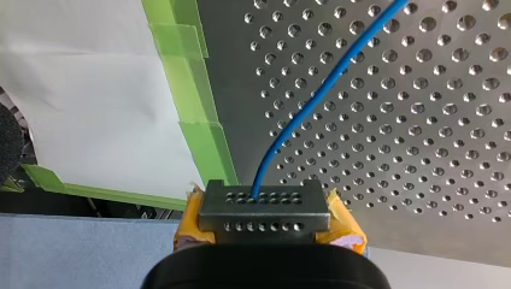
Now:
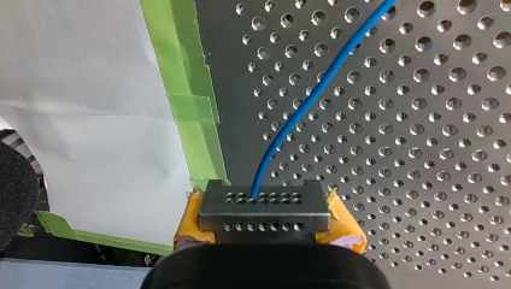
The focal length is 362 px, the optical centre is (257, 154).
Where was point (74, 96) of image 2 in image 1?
[51, 35]
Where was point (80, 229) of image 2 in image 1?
[70, 182]
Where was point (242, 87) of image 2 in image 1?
[231, 13]
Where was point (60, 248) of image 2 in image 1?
[53, 204]
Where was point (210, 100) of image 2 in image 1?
[196, 30]
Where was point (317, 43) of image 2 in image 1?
out of view
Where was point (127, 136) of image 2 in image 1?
[110, 78]
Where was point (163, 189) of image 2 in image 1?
[152, 136]
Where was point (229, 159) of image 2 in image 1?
[220, 99]
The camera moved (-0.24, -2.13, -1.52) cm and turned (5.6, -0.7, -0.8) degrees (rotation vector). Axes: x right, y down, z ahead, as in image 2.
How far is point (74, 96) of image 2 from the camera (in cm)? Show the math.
Same point in image 1: (51, 35)
Lens distortion: small
Without the rotation = (51, 35) rotated by (-5.6, 0.7, 0.8) degrees = (64, 71)
Shift in y = 71 - 96 = -25 px
Pixels from centre = 71 - 154 = -83 px
Depth = (focal length · move down - pixels from centre · move ahead) / shift = (362 · (-2.13) - (-83) · (-1.52)) / (-25) = (-771.06 - 126.16) / (-25) = -897.22 / (-25) = 35.9 cm
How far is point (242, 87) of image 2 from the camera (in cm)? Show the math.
Same point in image 1: (231, 13)
Lens distortion: small
Without the rotation = (231, 13) rotated by (-5.6, 0.7, 0.8) degrees = (238, 52)
Shift in y = 52 - 87 = -35 px
Pixels from centre = 52 - 154 = -102 px
Depth = (focal length · move down - pixels from centre · move ahead) / shift = (362 · (-2.13) - (-102) · (-1.52)) / (-35) = (-771.06 - 155.04) / (-35) = -926.1 / (-35) = 26.5 cm
